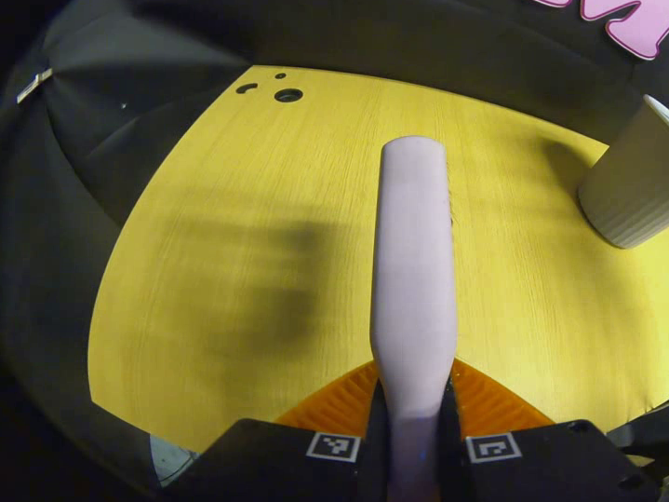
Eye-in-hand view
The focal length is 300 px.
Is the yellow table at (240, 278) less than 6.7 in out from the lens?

no

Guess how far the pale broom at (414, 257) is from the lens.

4.5 in

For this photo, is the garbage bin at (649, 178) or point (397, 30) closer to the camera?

the garbage bin at (649, 178)

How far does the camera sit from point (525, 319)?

11.3 in

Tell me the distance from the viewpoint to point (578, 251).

13.2 in

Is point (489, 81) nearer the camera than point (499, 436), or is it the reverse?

point (499, 436)

